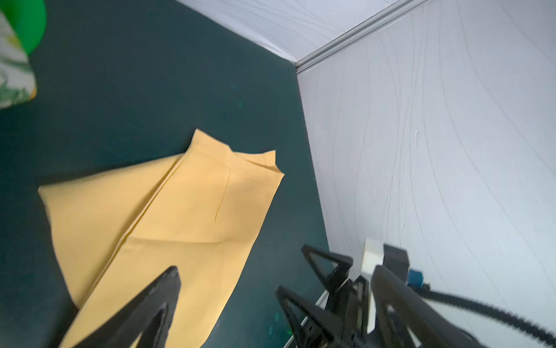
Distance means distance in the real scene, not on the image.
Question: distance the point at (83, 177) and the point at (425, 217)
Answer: The distance is about 71.3 cm.

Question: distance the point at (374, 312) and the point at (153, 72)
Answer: The distance is about 46.0 cm.

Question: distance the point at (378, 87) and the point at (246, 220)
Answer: The distance is about 50.8 cm.

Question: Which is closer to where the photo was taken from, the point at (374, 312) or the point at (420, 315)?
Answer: It's the point at (420, 315).

